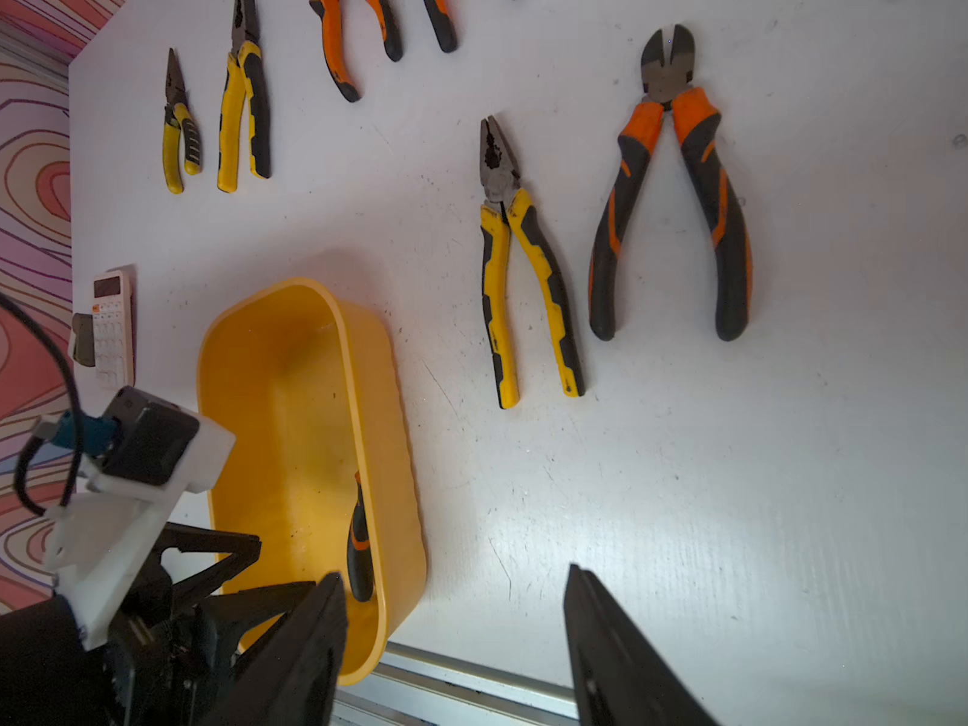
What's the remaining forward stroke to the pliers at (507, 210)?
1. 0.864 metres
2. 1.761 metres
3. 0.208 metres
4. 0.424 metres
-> 3.
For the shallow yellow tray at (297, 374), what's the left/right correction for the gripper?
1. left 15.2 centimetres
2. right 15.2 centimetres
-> 1.
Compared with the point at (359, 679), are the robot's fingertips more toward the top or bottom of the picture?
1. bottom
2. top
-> 2.
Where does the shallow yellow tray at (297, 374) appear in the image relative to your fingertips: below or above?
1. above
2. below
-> 1.
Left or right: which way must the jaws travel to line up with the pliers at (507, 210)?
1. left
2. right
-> 2.
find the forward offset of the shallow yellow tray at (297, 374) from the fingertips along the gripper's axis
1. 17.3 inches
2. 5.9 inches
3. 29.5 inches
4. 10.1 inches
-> 4.
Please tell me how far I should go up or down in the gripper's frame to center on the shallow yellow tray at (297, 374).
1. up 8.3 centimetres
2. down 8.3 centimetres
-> 2.
